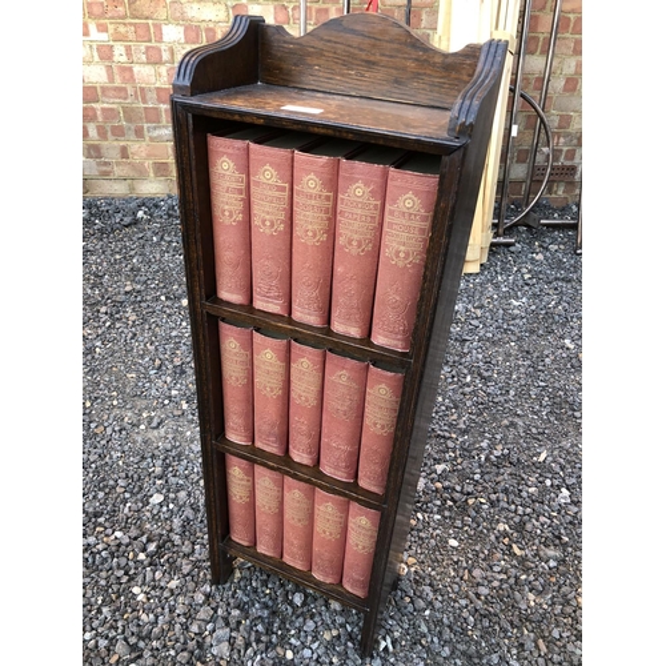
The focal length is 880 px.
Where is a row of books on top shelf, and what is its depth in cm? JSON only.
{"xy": [323, 228], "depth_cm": 87.8}
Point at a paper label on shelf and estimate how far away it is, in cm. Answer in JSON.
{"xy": [301, 108], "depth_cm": 86.6}
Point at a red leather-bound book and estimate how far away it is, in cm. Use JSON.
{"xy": [404, 249], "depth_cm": 84.8}
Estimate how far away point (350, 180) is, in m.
0.841
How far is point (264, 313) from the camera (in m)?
0.958
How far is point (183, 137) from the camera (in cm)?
87.6
